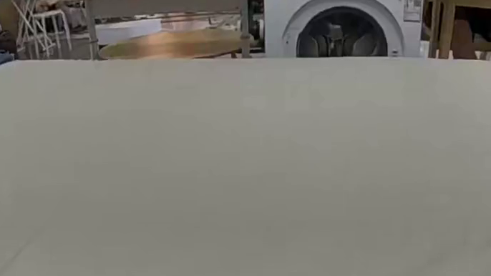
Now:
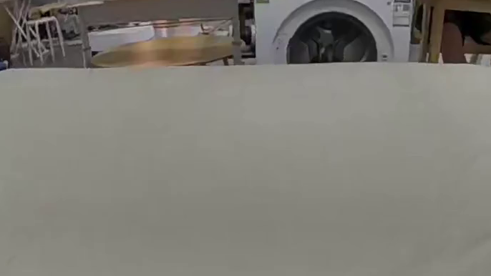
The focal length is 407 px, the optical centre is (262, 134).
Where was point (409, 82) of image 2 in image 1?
[421, 77]
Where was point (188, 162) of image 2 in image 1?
[199, 155]
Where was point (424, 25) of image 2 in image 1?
[434, 22]
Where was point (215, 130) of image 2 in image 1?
[226, 123]
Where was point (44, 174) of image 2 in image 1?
[50, 166]
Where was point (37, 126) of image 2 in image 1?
[43, 118]
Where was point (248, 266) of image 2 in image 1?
[262, 263]
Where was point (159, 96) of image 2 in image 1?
[168, 89]
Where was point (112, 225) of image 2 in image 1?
[120, 219]
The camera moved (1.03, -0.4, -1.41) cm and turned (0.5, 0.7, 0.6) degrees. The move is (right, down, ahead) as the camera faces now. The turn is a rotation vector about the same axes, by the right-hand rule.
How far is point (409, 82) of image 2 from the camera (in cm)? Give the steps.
Same point in image 1: (421, 77)
Lens distortion: too large to triangulate
Depth ≈ 85.7 cm
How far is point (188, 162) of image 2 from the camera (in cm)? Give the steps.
Same point in image 1: (199, 155)
Lens distortion: small
Corrected for the turn = (199, 155) rotated by (-0.5, -0.7, -0.6) degrees = (194, 159)
Disparity in x = 194 − 188 = 6 px, too small to triangulate
Depth ≈ 53.6 cm
